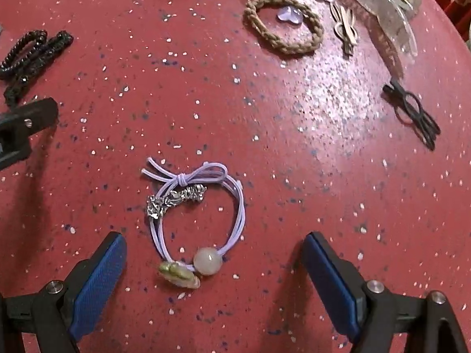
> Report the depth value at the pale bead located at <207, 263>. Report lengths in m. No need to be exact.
approx. 0.11m
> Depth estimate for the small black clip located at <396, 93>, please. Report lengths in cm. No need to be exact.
approx. 13cm
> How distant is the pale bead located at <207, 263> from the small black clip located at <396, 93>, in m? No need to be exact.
approx. 0.15m
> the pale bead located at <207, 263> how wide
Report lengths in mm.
approx. 14mm
